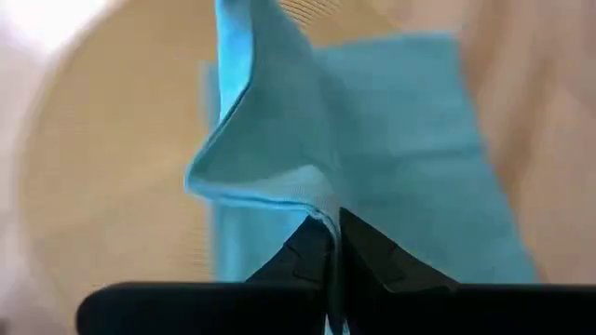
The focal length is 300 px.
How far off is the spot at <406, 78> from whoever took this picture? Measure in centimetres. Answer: 25.3 centimetres
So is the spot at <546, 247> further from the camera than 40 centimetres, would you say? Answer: no
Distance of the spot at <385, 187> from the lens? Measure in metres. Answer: 0.231 metres
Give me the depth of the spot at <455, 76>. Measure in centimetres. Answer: 25.0 centimetres
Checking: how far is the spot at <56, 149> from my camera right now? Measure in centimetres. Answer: 26.3 centimetres
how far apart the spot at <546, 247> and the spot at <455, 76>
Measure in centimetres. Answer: 14.6 centimetres
